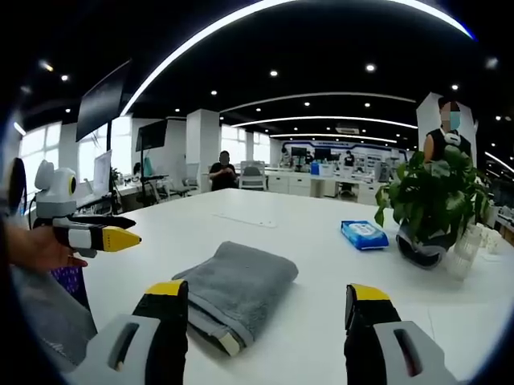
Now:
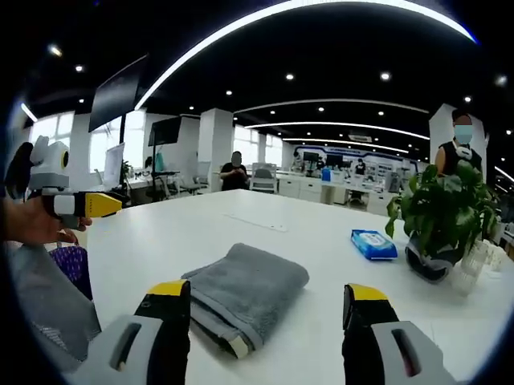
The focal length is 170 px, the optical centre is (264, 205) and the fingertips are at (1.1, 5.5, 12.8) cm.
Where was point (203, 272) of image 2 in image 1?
[192, 272]
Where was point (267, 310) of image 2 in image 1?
[255, 305]
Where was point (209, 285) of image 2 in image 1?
[198, 285]
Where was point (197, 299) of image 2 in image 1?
[188, 299]
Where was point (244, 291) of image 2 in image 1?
[233, 289]
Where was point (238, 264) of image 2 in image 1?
[227, 262]
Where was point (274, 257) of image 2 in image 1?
[263, 253]
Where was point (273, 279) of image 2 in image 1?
[262, 275]
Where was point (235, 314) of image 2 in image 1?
[224, 311]
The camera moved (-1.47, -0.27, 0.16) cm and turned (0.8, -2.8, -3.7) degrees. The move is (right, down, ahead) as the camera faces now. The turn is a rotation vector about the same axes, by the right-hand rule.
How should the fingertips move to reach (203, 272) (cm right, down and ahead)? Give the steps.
Match in image 1: (192, 272)
Lens distortion: too large to triangulate
Estimated depth ~ 26.6 cm
Right of the camera ~ -10.6 cm
Down from the camera ~ 11.8 cm
Offset = (right, down, depth) - fingertips = (-10.6, 11.8, 26.6) - (1.1, 5.5, 12.8) = (-11.7, 6.3, 13.8) cm
Is that point where the fingertips would close? no
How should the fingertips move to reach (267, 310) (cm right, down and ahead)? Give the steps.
Match in image 1: (255, 305)
Lens distortion: too large to triangulate
Estimated depth ~ 20.5 cm
Right of the camera ~ 0.4 cm
Down from the camera ~ 14.7 cm
Offset = (right, down, depth) - fingertips = (0.4, 14.7, 20.5) - (1.1, 5.5, 12.8) = (-0.7, 9.2, 7.7) cm
Is that point where the fingertips would close? no
